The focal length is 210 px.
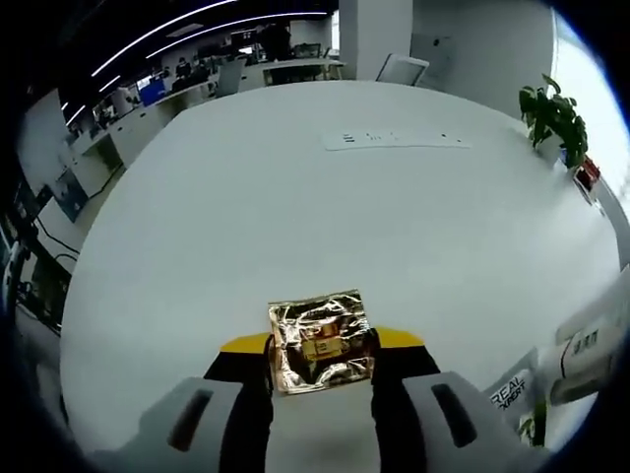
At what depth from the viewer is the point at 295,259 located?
16.0 centimetres

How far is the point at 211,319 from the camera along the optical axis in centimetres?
12.9

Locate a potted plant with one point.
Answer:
(553, 113)

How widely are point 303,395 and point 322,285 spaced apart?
78 millimetres

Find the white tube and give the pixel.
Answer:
(591, 339)

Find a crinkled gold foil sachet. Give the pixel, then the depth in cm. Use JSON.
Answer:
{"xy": [317, 330], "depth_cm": 11.4}

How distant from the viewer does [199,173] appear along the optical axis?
9.78 inches

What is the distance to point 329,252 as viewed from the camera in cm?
16.3

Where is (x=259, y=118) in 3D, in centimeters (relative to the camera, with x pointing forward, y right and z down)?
(36.9, -12.5, -24.1)

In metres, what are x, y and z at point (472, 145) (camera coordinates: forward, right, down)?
(0.305, 0.305, -0.180)

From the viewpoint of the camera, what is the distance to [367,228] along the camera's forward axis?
17.8 cm

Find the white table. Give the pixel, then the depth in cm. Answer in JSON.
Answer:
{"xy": [345, 217], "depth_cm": 18.6}

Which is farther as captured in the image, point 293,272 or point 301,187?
point 301,187

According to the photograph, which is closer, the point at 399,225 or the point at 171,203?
the point at 399,225

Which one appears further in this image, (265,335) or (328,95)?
(328,95)

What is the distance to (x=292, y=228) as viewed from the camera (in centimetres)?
18.0

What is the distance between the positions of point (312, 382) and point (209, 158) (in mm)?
319

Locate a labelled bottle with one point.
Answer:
[512, 395]

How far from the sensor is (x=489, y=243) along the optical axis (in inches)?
6.34

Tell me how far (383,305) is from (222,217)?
0.167 meters

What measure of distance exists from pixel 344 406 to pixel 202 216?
21.2 cm

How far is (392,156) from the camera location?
255mm
